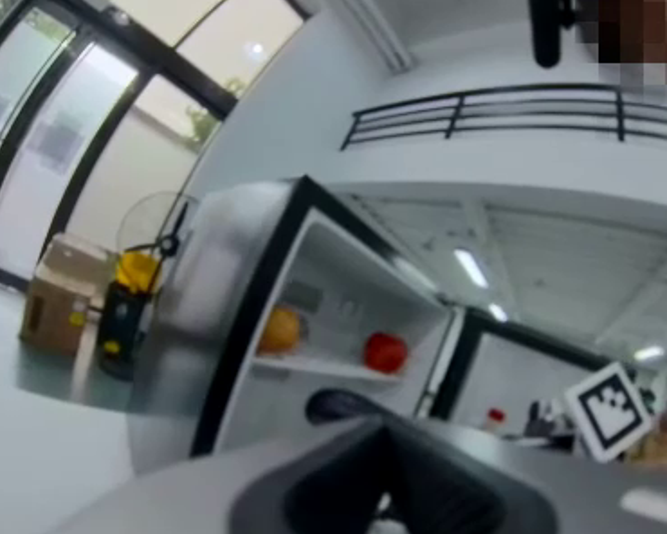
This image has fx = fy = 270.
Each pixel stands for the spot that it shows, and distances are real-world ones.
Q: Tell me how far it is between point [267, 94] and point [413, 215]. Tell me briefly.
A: Just about 229 cm.
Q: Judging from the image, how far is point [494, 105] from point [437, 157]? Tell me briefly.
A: Estimated: 90 cm.
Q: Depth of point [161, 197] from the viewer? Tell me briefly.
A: Looks like 232 cm.
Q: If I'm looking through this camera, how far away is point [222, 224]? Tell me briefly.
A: Maybe 33 cm.
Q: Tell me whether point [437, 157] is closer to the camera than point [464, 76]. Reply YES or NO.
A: YES
